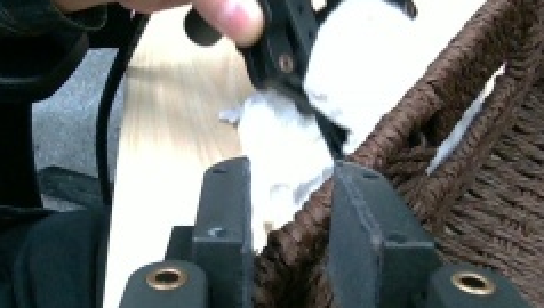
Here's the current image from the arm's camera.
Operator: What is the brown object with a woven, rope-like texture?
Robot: a woven basket
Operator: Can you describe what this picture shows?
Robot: Black gripper jaws reach toward soft white material beside a brown woven basket on a light wooden surface, while a hand holds a black device at the top.
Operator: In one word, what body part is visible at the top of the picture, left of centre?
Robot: hand
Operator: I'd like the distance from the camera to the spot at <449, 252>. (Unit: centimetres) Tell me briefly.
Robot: Close to 22.8 cm.
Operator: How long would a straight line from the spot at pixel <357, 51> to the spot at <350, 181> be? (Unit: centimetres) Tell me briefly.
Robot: About 9.7 cm.
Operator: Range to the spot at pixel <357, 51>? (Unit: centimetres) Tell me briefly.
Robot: 18.0 cm, roughly.
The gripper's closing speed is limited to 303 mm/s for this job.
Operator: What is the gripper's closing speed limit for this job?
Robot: 303 mm/s
